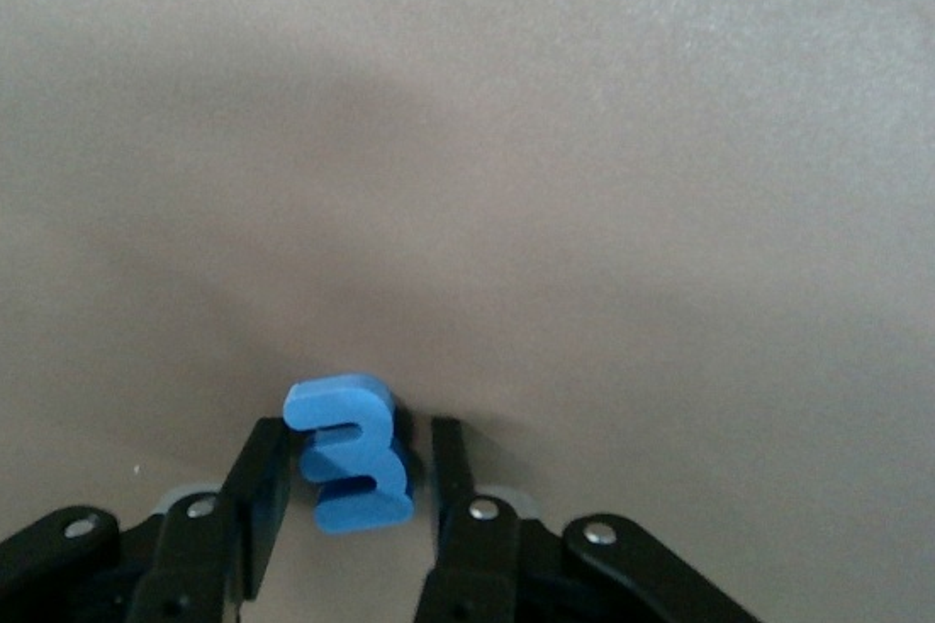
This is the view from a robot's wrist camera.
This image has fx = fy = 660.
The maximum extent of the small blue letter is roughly 0.037 meters.
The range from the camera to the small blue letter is 0.155 meters.
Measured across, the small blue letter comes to 0.024 meters.
